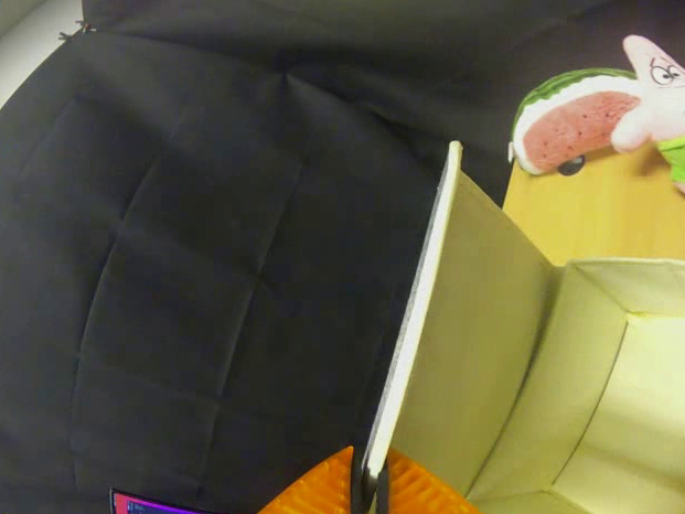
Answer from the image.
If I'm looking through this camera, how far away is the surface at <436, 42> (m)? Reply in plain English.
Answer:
The camera is separated from the surface at <436, 42> by 0.589 meters.
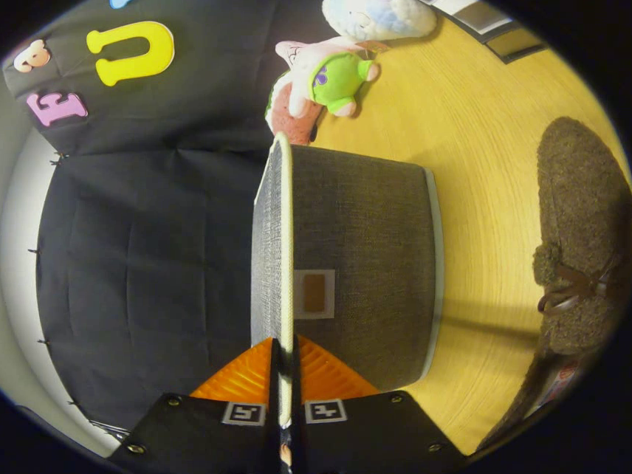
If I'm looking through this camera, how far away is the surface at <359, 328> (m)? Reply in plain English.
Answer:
The camera is separated from the surface at <359, 328> by 0.167 meters.
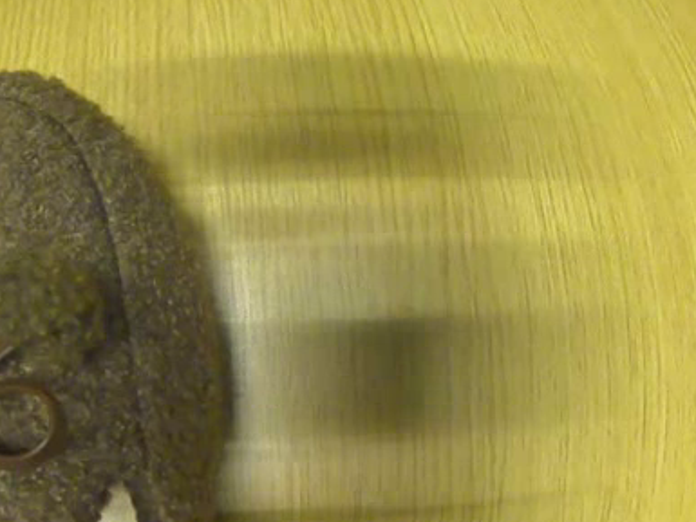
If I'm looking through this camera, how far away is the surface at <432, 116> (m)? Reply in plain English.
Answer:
The camera is separated from the surface at <432, 116> by 0.204 meters.
